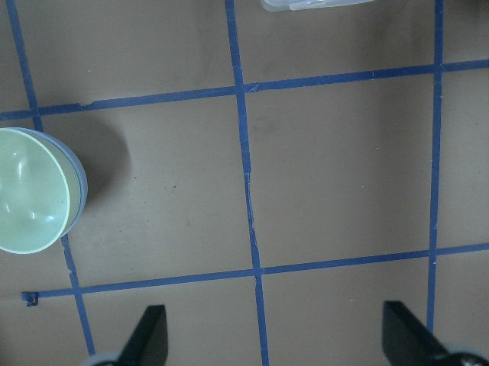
fingertip-to-green bowl seen at 40,183 distance:
38.1 cm
